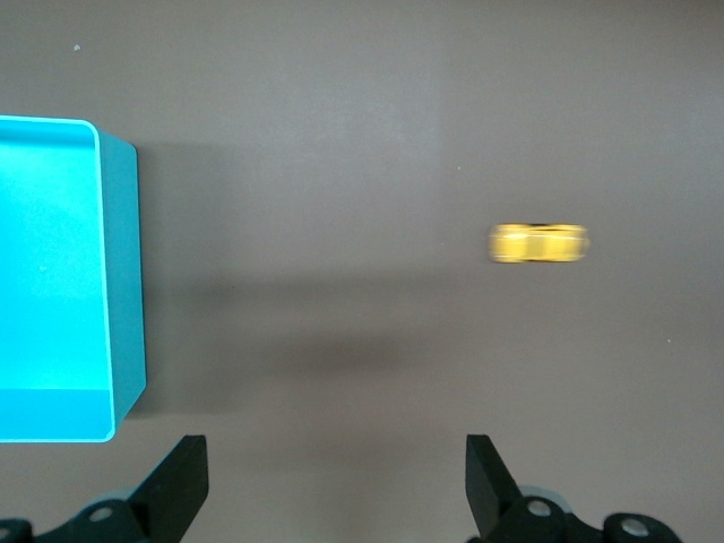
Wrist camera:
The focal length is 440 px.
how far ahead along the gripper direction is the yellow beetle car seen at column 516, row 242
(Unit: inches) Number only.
15.2
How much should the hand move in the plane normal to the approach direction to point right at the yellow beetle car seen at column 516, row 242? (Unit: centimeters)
19.7 to the right; 7.1 up
